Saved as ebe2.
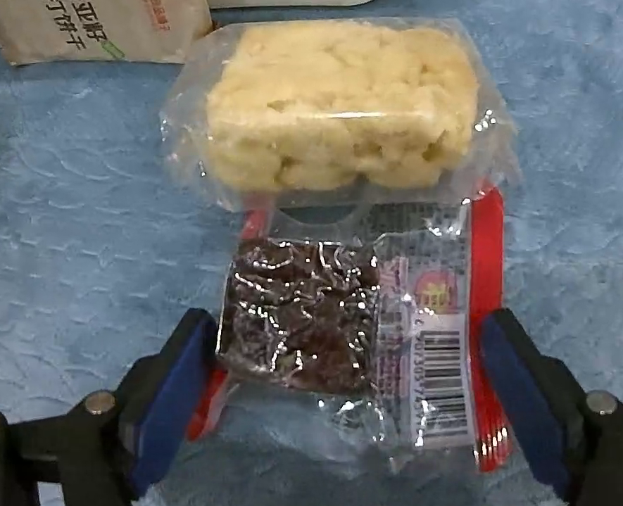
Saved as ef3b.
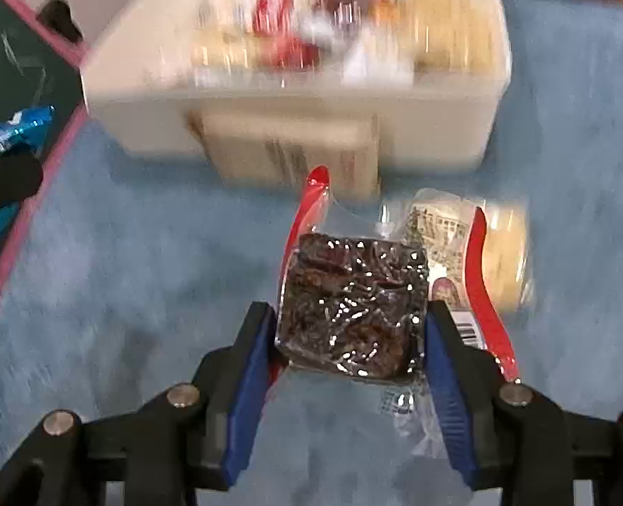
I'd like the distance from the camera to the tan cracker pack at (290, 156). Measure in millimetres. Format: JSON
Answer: {"answer_mm": 268}
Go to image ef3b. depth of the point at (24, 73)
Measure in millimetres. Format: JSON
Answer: {"answer_mm": 543}
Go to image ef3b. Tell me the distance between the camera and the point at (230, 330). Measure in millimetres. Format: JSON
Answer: {"answer_mm": 264}
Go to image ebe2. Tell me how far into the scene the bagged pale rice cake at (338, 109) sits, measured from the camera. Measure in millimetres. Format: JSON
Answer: {"answer_mm": 93}
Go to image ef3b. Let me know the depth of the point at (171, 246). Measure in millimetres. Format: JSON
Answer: {"answer_mm": 302}
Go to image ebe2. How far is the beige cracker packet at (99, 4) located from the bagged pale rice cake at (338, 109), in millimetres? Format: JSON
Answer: {"answer_mm": 110}
